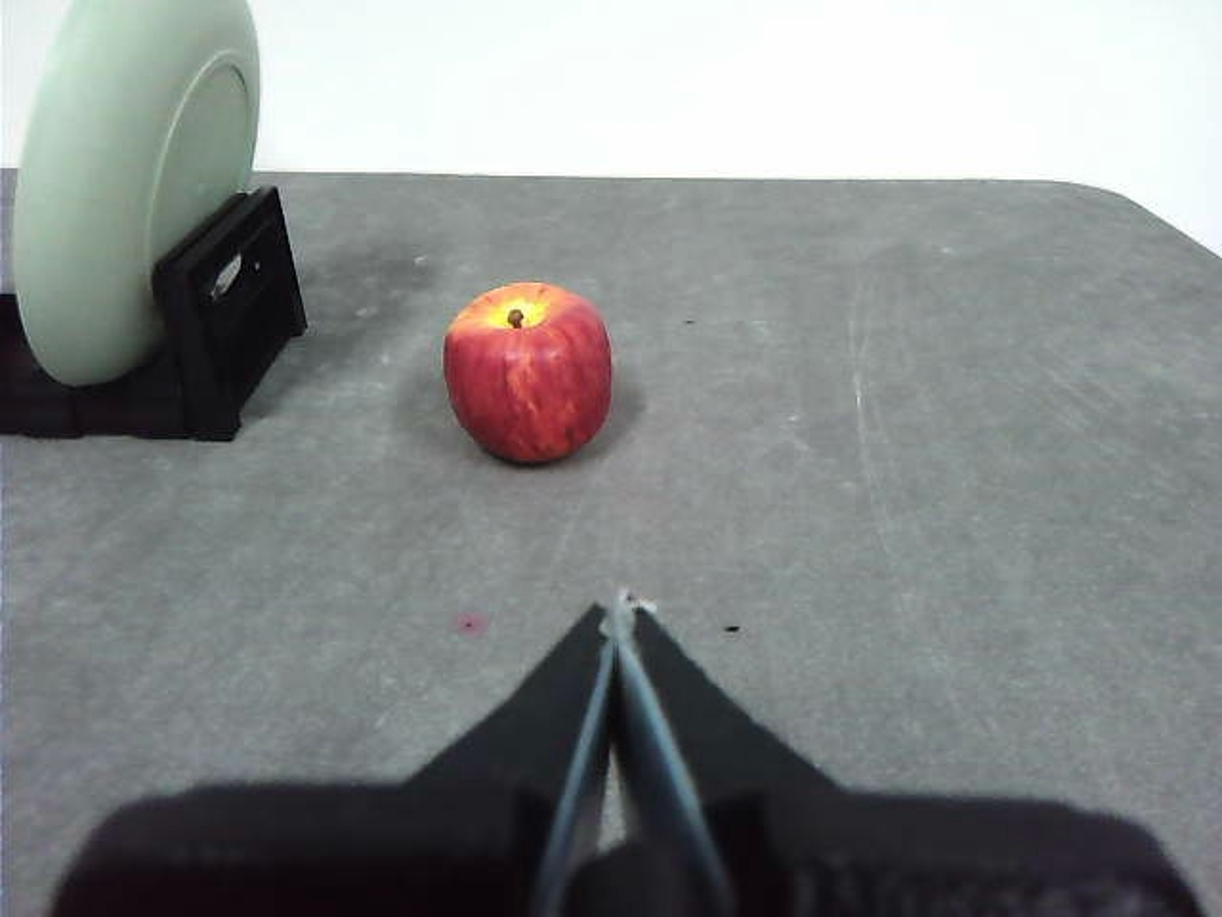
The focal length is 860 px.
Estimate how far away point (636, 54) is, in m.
0.671
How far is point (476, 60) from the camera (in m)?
0.675
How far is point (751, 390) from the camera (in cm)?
42.9
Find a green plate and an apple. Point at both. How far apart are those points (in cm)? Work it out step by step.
Green plate: at (125, 182), depth: about 31.0 cm
Apple: at (529, 373), depth: about 33.4 cm
Offset across the image: about 15.7 cm
Depth offset = 33.4 - 31.0 = 2.4 cm
Total distance = sqrt(offset across the image^2 + depth offset^2) = sqrt(15.7^2 + 2.4^2) = 15.9 cm
